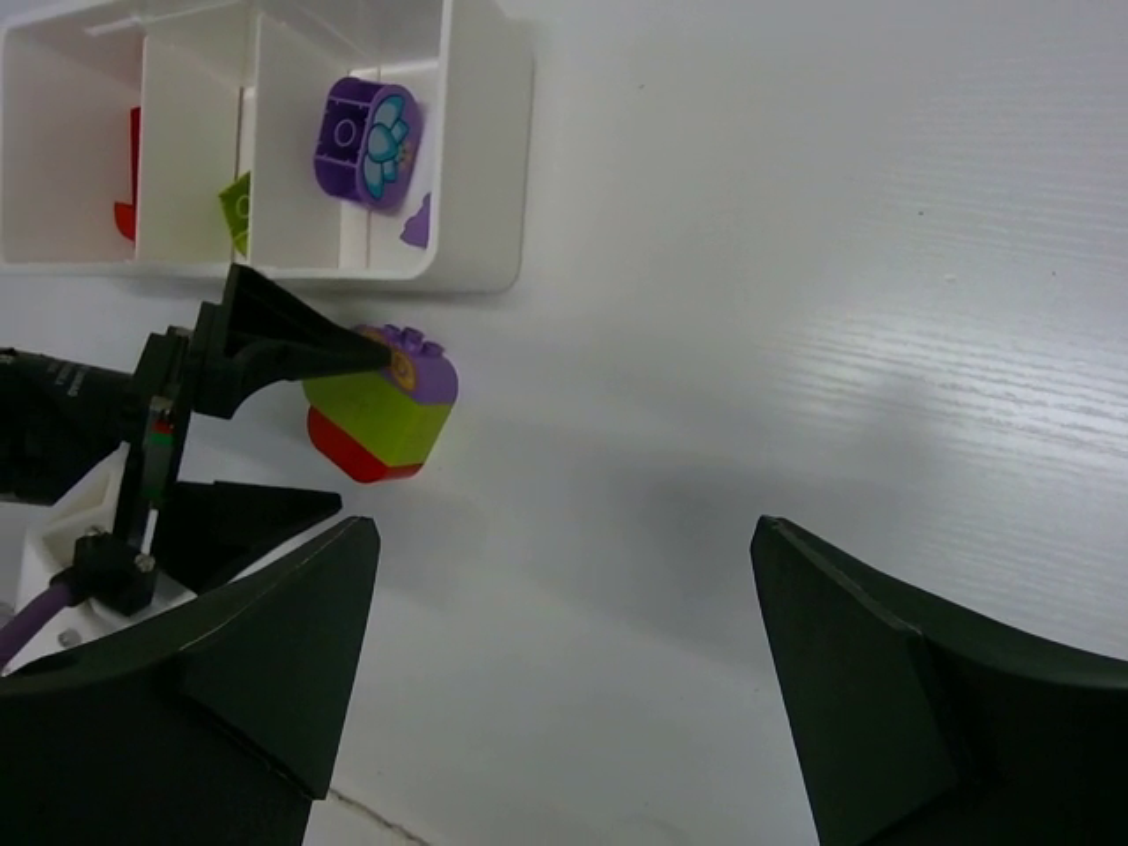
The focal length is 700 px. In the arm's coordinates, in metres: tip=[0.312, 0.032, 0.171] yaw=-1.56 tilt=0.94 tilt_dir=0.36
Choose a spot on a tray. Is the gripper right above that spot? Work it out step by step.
Tray: pixel (485, 159)
Where the gripper would land: (741, 480)
Gap right in the image ≈ -0.101 m
Gap up in the image ≈ 0.145 m
Image right, in the arm's axes = (cos(yaw), sin(yaw)) = (cos(-1.56), sin(-1.56)) = (0.011, -1.000)
Image up, in the arm's axes = (-sin(yaw), cos(yaw)) = (1.000, 0.011)
Move = gap right × image right + gap up × image up = -0.101 × (0.011, -1.000) + 0.145 × (1.000, 0.011) = (0.144, 0.103) m
New position = tip + move = (0.312, 0.032) + (0.144, 0.103) = (0.456, 0.135) m
Length of the move = √(0.144² + 0.103²) = 0.177 m
Lined up (within 0.02 m)? 0.177 ≥ 0.02, so no
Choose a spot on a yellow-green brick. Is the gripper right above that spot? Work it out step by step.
Yellow-green brick: pixel (235, 212)
Where the gripper would land: (741, 480)
Gap right in the image ≈ -0.296 m
Gap up in the image ≈ 0.158 m
Image right, in the arm's axes = (cos(yaw), sin(yaw)) = (cos(-1.56), sin(-1.56)) = (0.011, -1.000)
Image up, in the arm's axes = (-sin(yaw), cos(yaw)) = (1.000, 0.011)
Move = gap right × image right + gap up × image up = -0.296 × (0.011, -1.000) + 0.158 × (1.000, 0.011) = (0.155, 0.298) m
New position = tip + move = (0.312, 0.032) + (0.155, 0.298) = (0.467, 0.330) m
Length of the move = √(0.155² + 0.298²) = 0.336 m
Lined up (within 0.02 m)? 0.336 ≥ 0.02, so no
